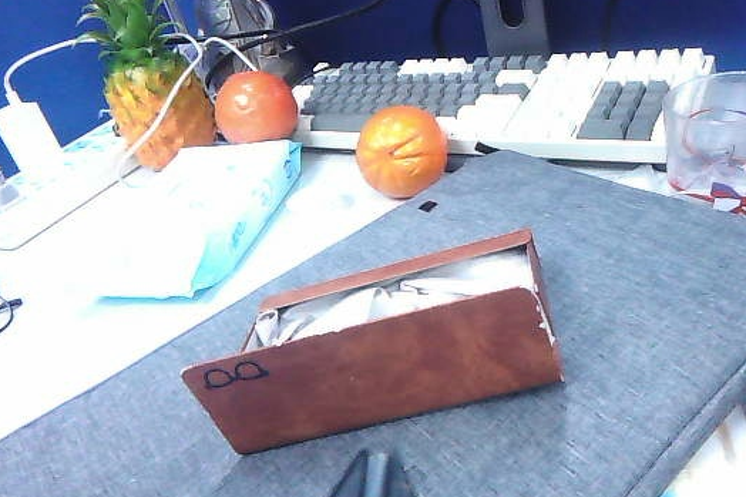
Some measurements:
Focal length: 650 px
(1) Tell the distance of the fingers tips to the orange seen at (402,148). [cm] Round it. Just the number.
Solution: 43
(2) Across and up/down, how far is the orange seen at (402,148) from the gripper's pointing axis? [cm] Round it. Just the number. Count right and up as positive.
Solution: -3, -15
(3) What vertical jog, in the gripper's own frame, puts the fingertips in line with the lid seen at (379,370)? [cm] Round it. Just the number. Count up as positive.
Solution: -13
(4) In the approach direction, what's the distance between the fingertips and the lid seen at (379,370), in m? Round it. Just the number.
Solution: 0.14
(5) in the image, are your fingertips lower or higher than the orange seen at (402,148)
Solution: lower
